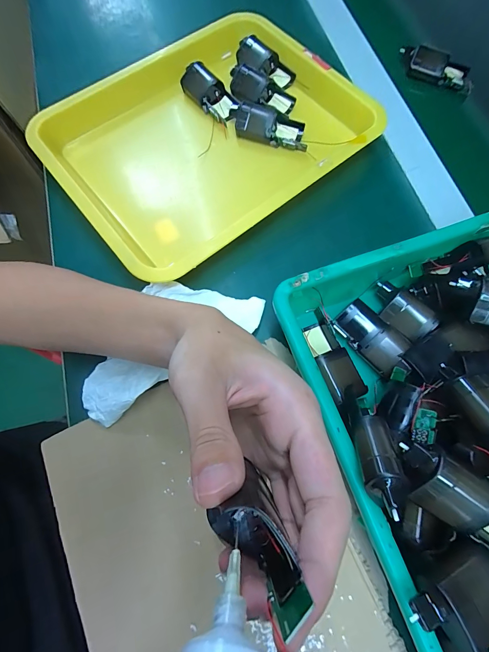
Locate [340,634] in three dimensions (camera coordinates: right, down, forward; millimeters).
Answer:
(68, 218, 226)

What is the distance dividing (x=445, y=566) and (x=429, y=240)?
22.5cm

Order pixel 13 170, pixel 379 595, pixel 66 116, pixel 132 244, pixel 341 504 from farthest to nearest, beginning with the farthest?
pixel 13 170
pixel 66 116
pixel 132 244
pixel 379 595
pixel 341 504

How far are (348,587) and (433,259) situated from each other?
0.273m

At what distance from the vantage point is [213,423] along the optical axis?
0.431ft

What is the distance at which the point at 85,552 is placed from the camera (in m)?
0.233

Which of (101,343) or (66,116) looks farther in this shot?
(66,116)

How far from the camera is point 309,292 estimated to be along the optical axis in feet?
0.867

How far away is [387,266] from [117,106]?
1.212ft

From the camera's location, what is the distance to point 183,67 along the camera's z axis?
0.401 metres

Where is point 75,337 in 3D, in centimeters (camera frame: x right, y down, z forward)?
(-12.8, 0.9, 24.4)

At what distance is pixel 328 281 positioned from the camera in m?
0.258

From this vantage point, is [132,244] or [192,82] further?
[192,82]

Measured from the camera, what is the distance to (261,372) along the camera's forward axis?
0.495 feet

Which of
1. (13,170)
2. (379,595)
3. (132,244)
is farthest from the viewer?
(13,170)

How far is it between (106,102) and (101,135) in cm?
3.6

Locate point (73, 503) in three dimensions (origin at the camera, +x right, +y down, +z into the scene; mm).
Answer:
(-132, 137, 249)

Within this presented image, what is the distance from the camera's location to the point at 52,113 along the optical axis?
1.167ft

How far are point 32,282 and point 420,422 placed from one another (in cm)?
31.0

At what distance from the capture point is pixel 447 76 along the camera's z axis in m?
0.411

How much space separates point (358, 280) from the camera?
273mm

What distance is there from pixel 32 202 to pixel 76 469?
0.373 meters
